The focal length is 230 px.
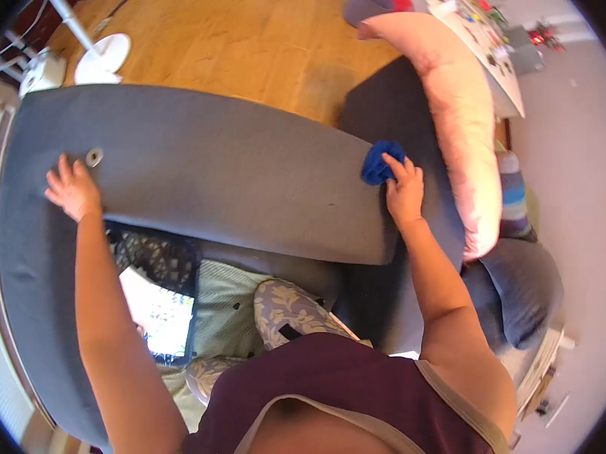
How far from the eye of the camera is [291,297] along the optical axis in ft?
1.924

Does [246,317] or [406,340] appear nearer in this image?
[406,340]

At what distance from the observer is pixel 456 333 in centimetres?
24.4

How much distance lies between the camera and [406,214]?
390 millimetres

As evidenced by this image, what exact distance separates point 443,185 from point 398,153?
0.697 ft

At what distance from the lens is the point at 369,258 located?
0.447 metres

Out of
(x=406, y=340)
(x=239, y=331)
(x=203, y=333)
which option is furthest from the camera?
(x=239, y=331)

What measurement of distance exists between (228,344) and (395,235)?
53.9 centimetres

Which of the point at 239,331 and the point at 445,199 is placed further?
the point at 239,331

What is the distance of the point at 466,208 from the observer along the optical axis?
1.460 ft

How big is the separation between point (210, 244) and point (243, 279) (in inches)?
5.70

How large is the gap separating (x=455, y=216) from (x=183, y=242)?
0.703 m

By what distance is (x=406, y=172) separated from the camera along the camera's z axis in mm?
397

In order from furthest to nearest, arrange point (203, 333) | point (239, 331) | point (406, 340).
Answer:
point (239, 331), point (203, 333), point (406, 340)

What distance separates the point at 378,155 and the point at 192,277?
0.512 meters

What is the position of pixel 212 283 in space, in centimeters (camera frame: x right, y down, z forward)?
(-23.7, 14.9, 56.5)

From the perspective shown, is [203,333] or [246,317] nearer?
[203,333]

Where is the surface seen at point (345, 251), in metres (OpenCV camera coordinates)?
(0.080, 0.045, 0.428)

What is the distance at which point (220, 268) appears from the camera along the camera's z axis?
1.865 feet

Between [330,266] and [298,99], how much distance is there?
808 millimetres

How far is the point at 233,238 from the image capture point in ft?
1.299

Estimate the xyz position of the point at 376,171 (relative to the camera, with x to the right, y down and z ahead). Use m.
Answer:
(0.139, -0.106, 0.417)

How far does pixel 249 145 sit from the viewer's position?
1.142 feet
